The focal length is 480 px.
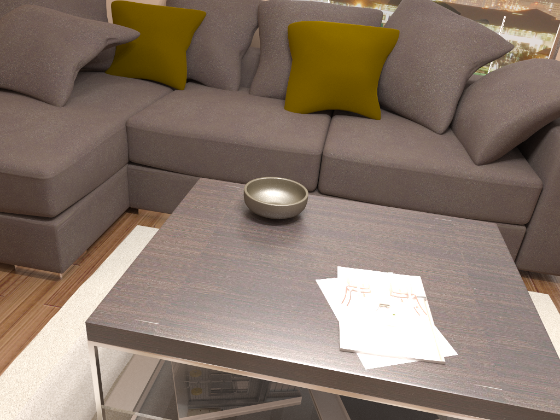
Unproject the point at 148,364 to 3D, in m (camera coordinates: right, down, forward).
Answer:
(-0.38, 0.45, 1.40)

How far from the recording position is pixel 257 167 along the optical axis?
2.39m

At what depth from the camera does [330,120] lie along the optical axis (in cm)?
283

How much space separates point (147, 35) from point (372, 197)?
1.70 metres

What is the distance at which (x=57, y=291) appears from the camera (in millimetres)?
2060

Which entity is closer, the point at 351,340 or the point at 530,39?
the point at 351,340

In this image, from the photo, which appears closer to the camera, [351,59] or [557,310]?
[557,310]

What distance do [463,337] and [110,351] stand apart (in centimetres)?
124

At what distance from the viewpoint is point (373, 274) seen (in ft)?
4.54

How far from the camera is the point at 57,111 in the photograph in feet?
7.64

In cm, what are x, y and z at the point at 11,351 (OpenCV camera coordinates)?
(-97, 51, 175)

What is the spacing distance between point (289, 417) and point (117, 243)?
146 centimetres

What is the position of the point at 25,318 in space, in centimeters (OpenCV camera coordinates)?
(-100, 42, 190)

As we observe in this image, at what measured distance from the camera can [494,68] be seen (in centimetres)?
340

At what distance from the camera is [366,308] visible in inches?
49.1

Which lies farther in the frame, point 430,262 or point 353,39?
point 353,39

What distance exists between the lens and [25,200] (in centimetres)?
193

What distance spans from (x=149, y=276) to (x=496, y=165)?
1.75 meters

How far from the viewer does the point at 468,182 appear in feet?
7.37

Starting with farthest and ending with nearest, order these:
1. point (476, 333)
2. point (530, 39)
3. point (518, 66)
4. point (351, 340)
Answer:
1. point (530, 39)
2. point (518, 66)
3. point (476, 333)
4. point (351, 340)

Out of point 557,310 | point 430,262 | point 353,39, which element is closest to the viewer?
point 430,262

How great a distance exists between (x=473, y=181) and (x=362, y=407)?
52.1 inches

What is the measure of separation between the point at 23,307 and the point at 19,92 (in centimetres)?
118
